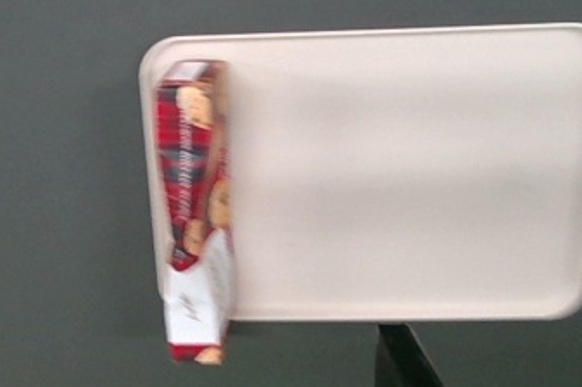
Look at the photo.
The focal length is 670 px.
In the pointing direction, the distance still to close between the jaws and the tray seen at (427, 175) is 0.39 m.
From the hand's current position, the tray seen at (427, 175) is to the right.
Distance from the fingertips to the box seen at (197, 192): 0.34 m.
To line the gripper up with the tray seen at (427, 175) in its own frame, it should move 0.18 m right and 0.06 m down.
